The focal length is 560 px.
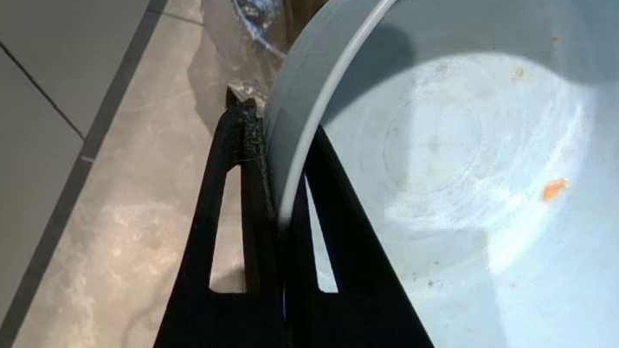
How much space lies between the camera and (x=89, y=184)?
719 millimetres

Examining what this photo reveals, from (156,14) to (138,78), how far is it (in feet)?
0.34

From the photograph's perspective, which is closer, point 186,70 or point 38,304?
point 38,304

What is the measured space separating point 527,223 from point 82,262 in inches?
23.67

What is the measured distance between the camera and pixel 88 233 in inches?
27.51

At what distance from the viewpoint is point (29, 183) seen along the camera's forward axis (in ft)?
1.72

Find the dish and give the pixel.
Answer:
(495,176)

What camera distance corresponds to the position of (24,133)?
486mm

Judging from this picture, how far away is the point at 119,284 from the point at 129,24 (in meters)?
0.32

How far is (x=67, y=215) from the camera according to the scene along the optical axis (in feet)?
2.31

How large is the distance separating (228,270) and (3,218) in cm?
28.9

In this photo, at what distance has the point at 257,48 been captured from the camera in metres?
0.48

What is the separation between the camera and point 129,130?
2.465 feet

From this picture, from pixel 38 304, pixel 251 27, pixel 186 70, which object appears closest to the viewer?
pixel 251 27

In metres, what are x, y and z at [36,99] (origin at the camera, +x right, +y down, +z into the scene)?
(-0.252, -0.069, 0.488)

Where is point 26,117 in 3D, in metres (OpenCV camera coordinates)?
(-0.258, -0.051, 0.481)

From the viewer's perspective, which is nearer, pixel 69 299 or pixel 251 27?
pixel 251 27

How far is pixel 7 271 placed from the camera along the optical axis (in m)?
0.53
